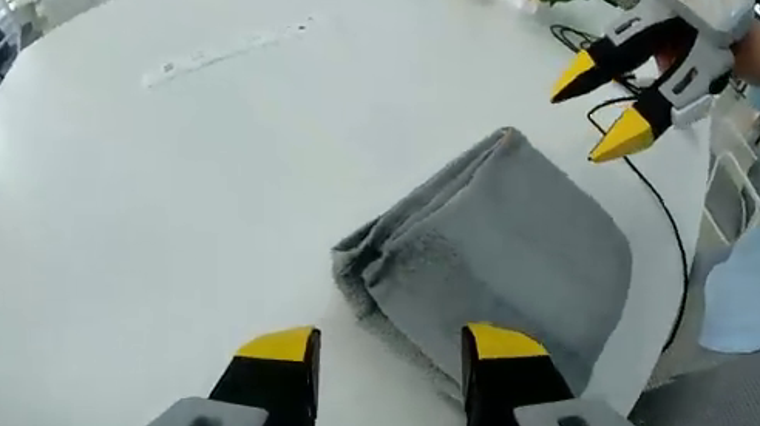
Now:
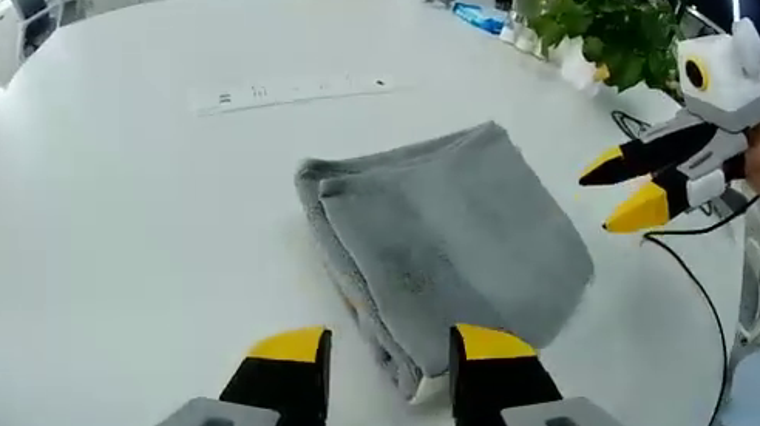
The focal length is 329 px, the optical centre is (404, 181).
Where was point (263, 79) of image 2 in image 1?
[203, 45]
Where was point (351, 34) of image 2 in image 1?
out of view
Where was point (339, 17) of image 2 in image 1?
out of view
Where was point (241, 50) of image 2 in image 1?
[184, 25]
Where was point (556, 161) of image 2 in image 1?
[476, 68]
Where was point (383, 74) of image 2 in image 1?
[308, 18]
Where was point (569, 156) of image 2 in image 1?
[491, 63]
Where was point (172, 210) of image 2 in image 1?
[135, 159]
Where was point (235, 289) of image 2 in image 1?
[183, 203]
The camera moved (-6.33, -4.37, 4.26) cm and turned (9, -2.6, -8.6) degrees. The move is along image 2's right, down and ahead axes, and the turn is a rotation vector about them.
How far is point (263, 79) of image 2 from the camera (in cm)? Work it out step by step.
Same point in image 1: (203, 45)
Lens distortion: too large to triangulate
Estimated depth: about 37.3 cm
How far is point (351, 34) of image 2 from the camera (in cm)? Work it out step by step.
Same point in image 1: out of view, so can't triangulate
Estimated depth: about 54.5 cm
